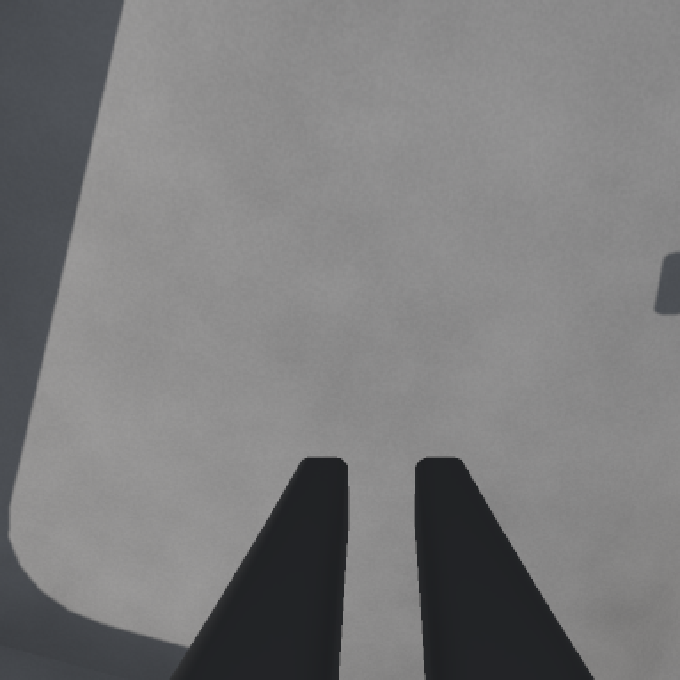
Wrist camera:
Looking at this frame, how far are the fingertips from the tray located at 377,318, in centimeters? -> ~6.0 cm.
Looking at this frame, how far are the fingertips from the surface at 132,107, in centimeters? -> ~8.9 cm.
